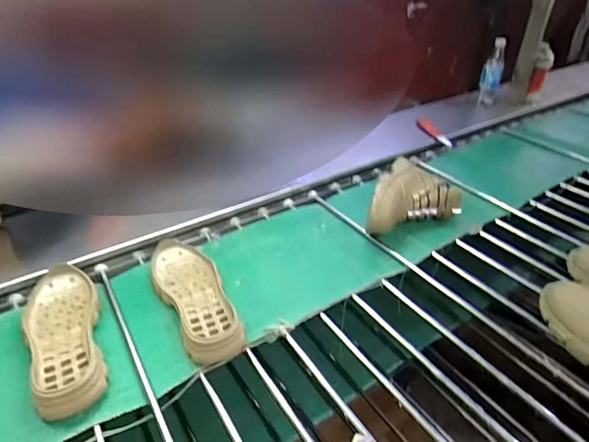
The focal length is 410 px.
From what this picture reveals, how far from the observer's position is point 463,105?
152.0 cm

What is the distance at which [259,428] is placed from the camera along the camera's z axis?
0.837 metres

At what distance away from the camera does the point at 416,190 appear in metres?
0.839

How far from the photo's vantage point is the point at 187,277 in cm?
70.9

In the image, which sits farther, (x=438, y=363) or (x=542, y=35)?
(x=542, y=35)

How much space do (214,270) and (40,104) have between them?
554 millimetres

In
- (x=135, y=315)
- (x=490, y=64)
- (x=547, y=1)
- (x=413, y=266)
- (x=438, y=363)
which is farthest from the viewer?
(x=490, y=64)

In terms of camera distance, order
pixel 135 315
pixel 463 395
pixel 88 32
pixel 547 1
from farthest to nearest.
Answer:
1. pixel 547 1
2. pixel 88 32
3. pixel 135 315
4. pixel 463 395

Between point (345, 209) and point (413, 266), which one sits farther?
point (345, 209)

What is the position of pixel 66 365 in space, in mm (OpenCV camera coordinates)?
(-313, 198, 557)

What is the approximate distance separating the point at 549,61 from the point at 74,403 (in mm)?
1506

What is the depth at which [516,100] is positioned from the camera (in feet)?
4.535

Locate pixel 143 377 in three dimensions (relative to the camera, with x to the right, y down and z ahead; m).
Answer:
(-0.210, 0.218, 0.567)

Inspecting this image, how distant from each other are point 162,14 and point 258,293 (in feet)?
2.205

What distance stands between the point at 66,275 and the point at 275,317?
36.8cm

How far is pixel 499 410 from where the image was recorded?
0.869 m

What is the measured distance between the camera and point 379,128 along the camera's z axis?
137.3 cm

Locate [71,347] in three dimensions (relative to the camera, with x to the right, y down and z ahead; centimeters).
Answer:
(-32.2, 18.2, 58.5)

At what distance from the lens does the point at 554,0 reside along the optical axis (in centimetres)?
115.3

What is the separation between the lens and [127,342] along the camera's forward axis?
0.618m

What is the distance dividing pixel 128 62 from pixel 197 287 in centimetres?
56.6

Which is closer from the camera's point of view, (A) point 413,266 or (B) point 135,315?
(B) point 135,315

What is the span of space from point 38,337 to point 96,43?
2.061ft
